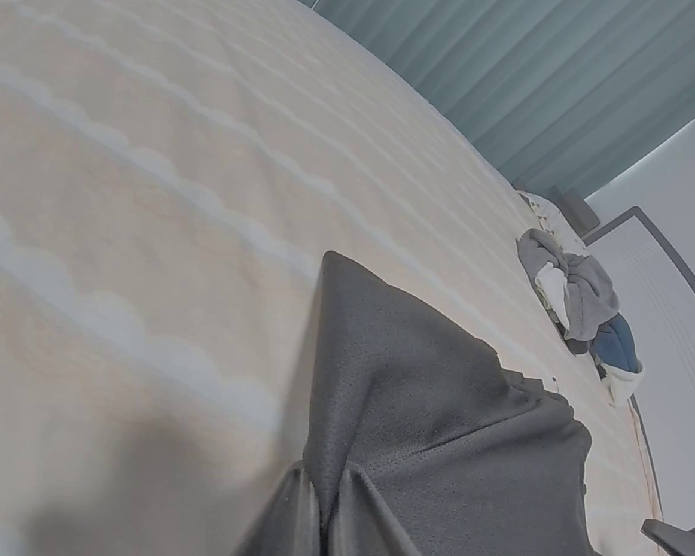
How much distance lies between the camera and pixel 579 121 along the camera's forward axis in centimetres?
130.8

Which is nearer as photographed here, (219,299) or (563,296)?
(219,299)

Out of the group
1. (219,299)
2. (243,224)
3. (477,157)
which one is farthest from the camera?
(477,157)

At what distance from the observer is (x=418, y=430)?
0.129 meters

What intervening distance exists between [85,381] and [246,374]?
2.14 inches

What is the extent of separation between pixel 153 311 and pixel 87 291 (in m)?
0.024

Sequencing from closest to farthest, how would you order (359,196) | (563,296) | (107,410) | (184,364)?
(107,410) → (184,364) → (359,196) → (563,296)

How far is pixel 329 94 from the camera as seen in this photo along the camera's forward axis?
350 mm

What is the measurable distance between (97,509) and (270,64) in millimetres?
379

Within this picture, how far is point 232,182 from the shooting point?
15.8 cm

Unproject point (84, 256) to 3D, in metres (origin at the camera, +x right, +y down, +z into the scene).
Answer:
(-0.092, -0.010, 0.088)

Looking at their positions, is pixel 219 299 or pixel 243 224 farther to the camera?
pixel 243 224

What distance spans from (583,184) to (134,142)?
2.107m

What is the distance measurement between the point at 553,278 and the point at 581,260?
0.123m

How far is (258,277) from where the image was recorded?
0.135 metres

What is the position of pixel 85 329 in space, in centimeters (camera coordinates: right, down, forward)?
(-8.2, 1.5, 7.7)

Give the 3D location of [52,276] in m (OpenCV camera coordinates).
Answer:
(-0.097, -0.003, 0.077)

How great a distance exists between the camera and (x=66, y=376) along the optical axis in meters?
0.066

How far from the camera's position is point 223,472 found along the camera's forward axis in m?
0.081

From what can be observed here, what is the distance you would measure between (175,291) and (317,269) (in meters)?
0.076

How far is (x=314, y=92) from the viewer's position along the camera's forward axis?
0.322m

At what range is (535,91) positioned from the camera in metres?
1.262

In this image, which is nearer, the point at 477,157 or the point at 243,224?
the point at 243,224
